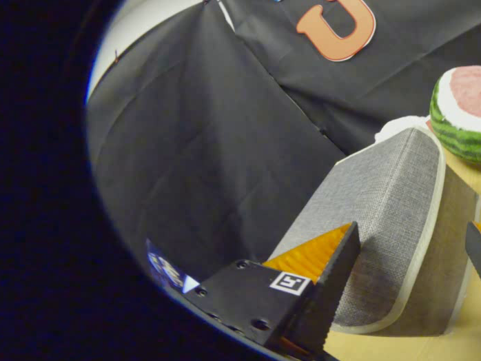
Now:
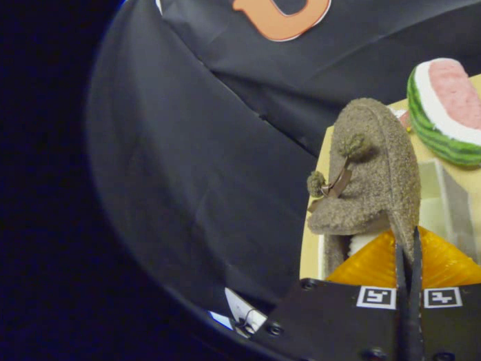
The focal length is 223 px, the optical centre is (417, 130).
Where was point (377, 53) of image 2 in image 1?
[422, 70]
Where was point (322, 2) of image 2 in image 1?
[369, 25]
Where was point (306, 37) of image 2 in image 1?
[359, 57]
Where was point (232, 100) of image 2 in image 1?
[294, 112]
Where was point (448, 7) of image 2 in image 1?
[480, 19]
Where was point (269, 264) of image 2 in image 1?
hidden
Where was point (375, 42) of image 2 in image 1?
[419, 59]
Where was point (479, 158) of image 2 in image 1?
out of view
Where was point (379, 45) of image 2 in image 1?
[423, 63]
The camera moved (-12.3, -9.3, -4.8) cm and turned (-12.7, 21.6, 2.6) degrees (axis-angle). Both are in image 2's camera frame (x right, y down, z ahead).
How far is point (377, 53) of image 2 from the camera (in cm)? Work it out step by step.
Match in image 1: (422, 70)
Lens distortion: too large to triangulate
Depth by eye: about 64.8 cm
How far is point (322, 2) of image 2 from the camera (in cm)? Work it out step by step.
Match in image 1: (369, 25)
Lens distortion: too large to triangulate
Depth by eye: about 50.8 cm
